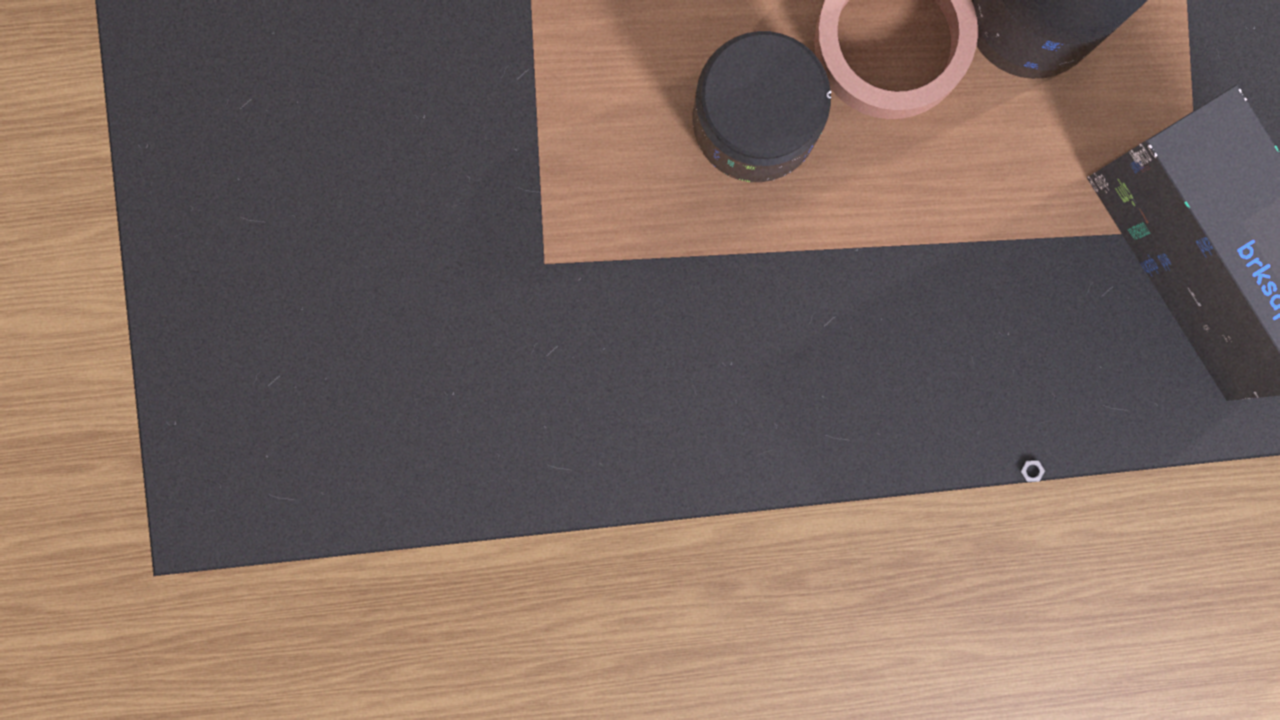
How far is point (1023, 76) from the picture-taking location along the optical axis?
1.847m

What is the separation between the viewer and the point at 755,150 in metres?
1.720

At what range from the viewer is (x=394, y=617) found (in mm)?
2732

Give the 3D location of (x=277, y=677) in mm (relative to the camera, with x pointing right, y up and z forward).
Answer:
(-341, -299, 2730)

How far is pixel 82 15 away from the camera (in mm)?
2751

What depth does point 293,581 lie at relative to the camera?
8.966 feet

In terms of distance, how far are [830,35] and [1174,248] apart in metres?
0.253

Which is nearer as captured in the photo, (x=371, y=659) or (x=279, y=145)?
(x=279, y=145)

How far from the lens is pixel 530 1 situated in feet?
6.083

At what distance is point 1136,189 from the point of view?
1.730 metres

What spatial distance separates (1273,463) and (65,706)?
45.66 inches

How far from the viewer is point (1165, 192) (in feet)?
5.452

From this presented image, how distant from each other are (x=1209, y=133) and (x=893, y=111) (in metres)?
0.243

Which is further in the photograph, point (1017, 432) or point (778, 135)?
point (1017, 432)

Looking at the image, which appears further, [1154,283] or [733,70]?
[1154,283]

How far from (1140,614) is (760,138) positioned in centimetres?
114.9

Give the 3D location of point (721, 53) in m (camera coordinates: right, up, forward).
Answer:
(0.048, 0.182, 1.722)
